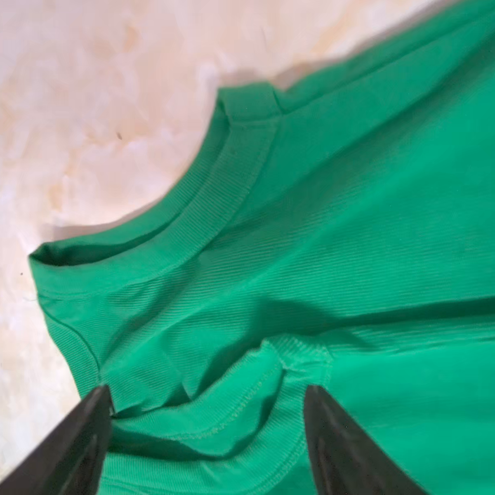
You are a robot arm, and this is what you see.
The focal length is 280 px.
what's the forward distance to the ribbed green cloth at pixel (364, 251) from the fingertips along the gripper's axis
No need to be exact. 6 centimetres.
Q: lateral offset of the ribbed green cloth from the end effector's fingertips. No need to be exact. Right: 8 centimetres.
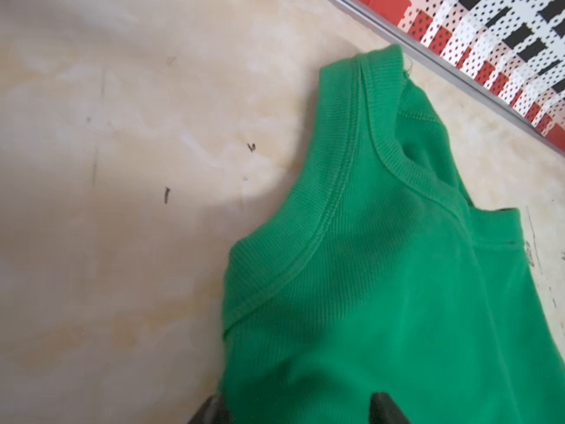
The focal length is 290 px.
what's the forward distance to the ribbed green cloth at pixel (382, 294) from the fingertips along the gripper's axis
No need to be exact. 4 centimetres.
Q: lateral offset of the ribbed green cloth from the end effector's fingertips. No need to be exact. Right: 4 centimetres.
